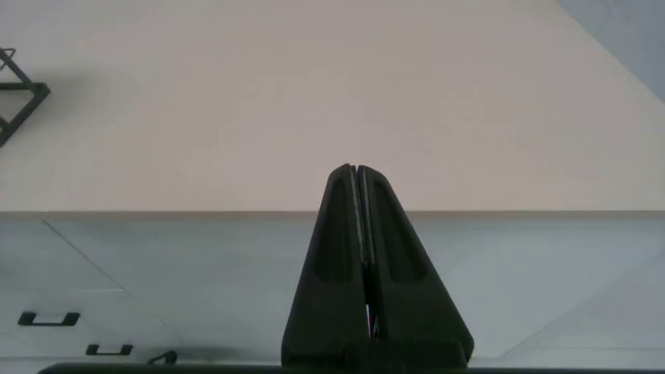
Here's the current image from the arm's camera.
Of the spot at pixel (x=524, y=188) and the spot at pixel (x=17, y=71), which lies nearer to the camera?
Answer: the spot at pixel (x=524, y=188)
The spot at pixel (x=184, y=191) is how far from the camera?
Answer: 37 cm
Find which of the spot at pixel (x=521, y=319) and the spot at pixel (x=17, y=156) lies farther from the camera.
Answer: the spot at pixel (x=521, y=319)
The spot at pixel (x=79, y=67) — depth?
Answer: 53 cm
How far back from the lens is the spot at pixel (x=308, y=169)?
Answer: 40 cm
